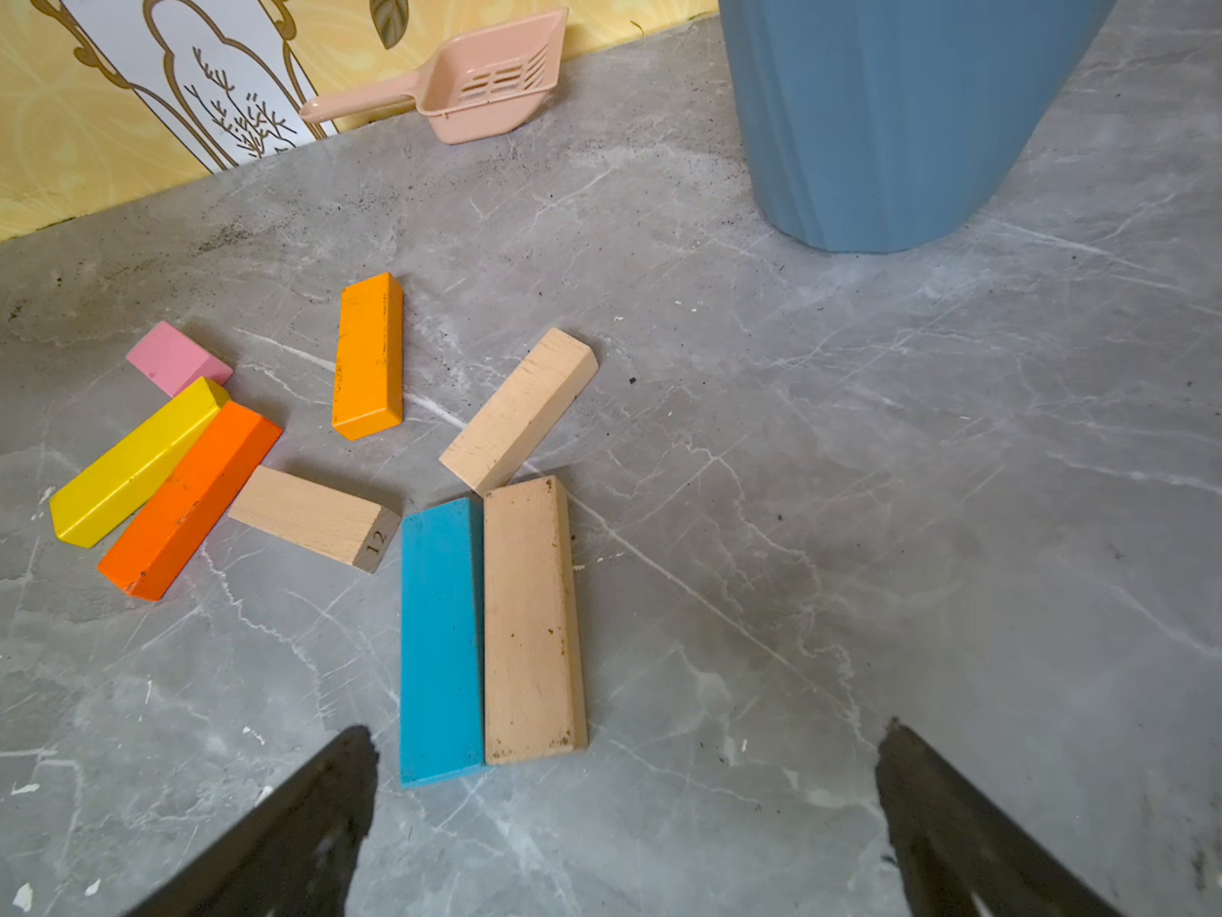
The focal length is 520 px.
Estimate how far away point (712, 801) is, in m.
0.157
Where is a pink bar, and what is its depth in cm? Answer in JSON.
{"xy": [173, 361], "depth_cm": 29.4}
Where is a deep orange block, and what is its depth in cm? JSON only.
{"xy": [163, 536], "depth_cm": 23.0}
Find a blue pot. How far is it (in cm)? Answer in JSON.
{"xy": [891, 97], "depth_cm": 16.1}
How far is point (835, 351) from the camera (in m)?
0.214
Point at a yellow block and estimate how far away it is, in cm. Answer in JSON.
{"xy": [97, 501], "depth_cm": 25.0}
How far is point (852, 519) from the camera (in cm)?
18.4
